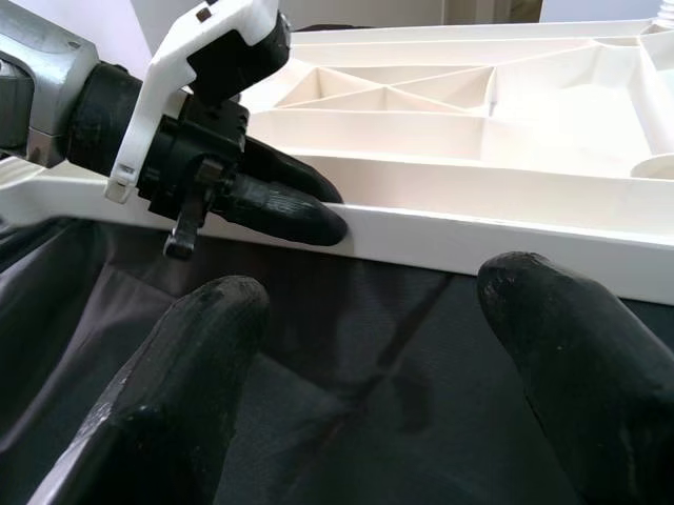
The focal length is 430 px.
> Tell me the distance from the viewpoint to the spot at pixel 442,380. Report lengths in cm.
19.7 cm
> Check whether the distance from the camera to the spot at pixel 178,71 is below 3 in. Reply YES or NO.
NO
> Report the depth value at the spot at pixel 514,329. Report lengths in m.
0.086 m
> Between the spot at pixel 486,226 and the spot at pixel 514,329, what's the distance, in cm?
10.8 cm
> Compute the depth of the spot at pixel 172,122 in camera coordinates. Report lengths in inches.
7.0 in
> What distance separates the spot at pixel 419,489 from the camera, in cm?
16.8 cm
